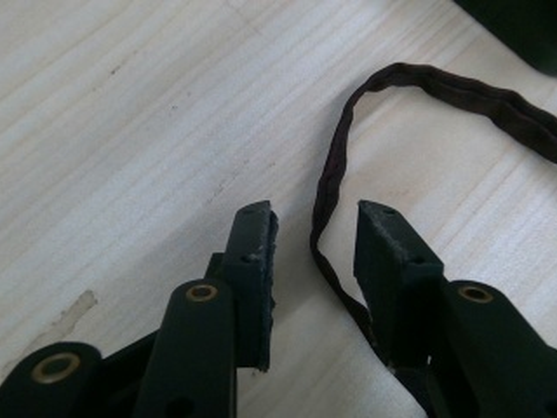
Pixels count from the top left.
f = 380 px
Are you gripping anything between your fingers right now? No, my fingers are open and nothing is clamped between them.
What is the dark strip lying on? It is lying on a pale, wood-grained surface.
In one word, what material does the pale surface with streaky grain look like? Wood
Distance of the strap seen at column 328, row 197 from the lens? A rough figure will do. Around 126 mm
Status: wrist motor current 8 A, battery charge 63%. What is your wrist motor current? My wrist motor current is 8 A.
